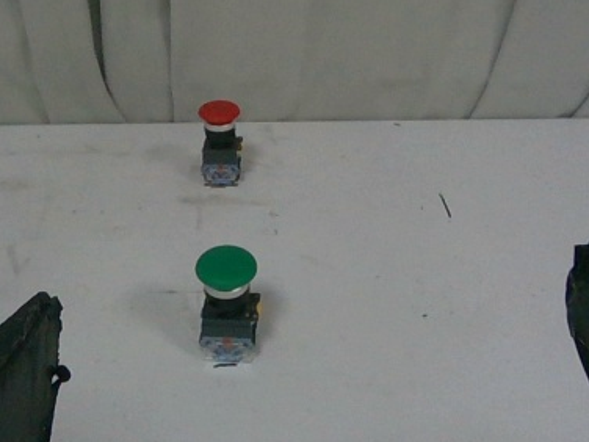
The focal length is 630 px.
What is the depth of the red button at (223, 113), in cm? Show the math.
Actual size ~ 3.7 cm
Edge pixels: (198, 113), (238, 113)
Apparent size = 238 - 198 = 40 px
Distance = focal length * actual size / apparent size = 630 * 3.7 / 40 = 58.3 cm
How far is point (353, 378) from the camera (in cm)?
40.0
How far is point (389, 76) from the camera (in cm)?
65.9
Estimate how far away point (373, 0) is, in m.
0.605
